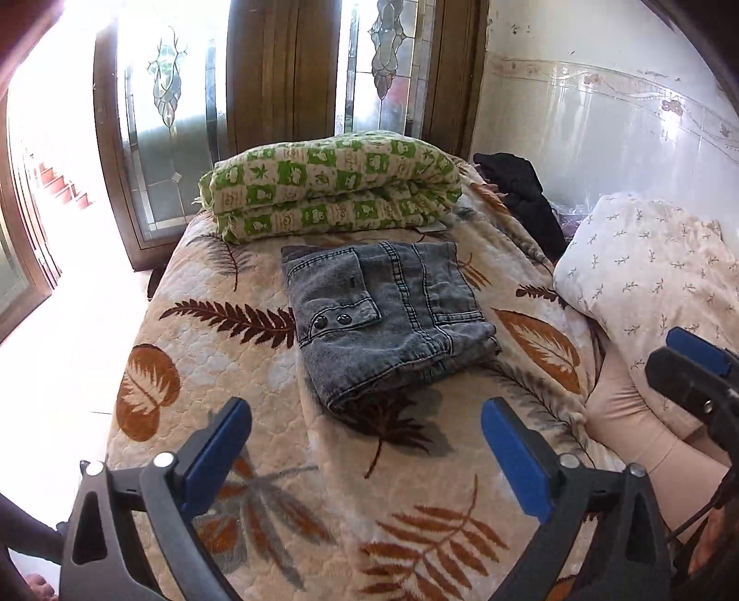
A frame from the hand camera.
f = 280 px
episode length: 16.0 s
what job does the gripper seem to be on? folding or handling clothes
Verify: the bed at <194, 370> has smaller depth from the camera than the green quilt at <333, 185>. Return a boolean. True
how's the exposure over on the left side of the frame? It's overexposed, with the floor and doorway washed out to white.
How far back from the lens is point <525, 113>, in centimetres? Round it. 82 cm
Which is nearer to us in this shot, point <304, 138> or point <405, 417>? Point <405, 417>
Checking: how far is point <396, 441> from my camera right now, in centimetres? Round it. 24 cm
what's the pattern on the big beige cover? brown and rust leaves
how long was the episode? The episode was 16.0 s long.
